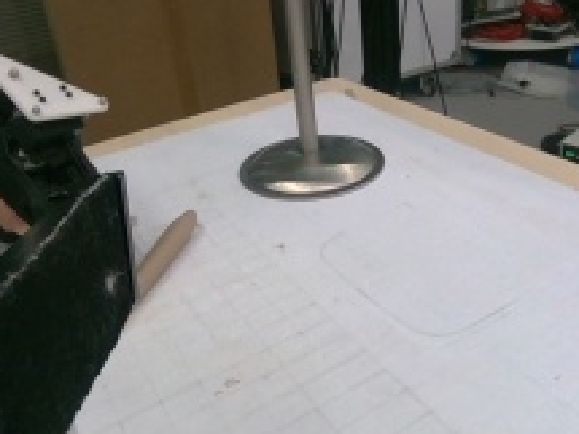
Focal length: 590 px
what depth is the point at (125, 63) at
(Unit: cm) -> 204.6 cm
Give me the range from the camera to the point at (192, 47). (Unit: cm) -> 212.5 cm
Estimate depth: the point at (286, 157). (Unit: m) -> 0.609 m
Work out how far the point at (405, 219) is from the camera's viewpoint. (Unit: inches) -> 19.3 in
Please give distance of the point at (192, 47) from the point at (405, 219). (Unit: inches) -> 71.2 in
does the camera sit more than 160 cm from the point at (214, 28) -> yes
